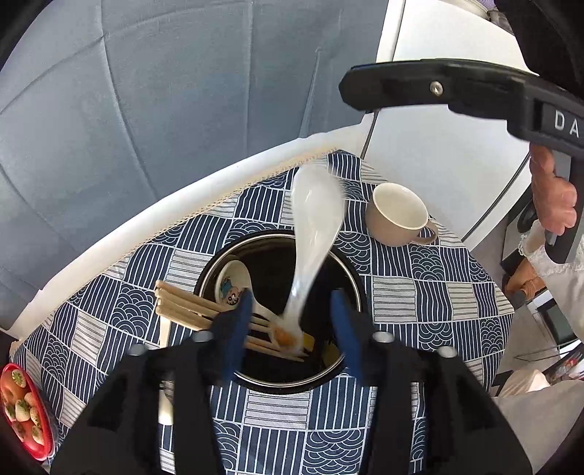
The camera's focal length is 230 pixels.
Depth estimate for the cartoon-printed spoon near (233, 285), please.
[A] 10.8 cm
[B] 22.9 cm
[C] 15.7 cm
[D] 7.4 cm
C
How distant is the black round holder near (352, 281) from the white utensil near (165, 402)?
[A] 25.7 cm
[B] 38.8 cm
A
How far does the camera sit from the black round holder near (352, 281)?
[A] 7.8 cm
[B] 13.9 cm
B
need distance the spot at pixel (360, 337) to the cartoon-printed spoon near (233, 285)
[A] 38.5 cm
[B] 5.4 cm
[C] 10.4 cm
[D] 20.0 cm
C
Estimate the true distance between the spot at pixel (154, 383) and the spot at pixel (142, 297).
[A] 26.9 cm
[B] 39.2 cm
A
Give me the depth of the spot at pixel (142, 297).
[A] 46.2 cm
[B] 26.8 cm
B
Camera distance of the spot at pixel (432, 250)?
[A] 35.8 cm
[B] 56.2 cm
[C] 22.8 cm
A
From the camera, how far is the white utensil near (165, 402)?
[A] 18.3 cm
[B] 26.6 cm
A
